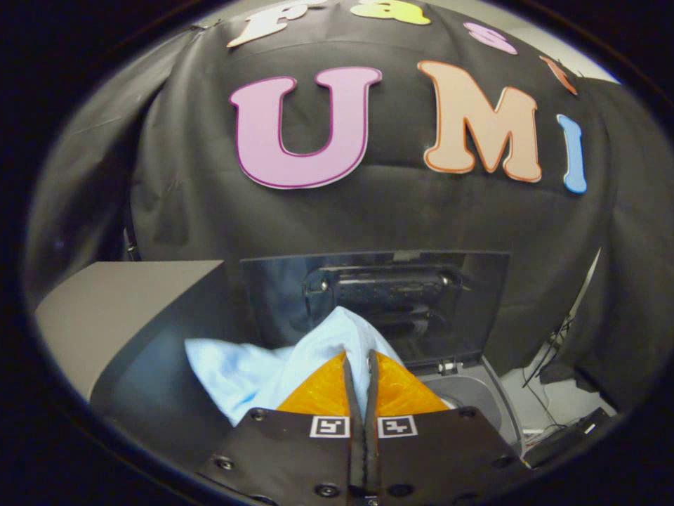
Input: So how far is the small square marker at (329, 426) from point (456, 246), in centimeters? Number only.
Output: 47.3
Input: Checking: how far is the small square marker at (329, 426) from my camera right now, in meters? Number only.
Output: 0.056
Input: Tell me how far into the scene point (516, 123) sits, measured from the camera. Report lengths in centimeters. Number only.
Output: 30.8
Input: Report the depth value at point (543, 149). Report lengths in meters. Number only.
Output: 0.323
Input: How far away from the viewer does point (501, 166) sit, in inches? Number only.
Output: 14.3
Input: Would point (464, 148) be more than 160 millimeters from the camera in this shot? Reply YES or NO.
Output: YES
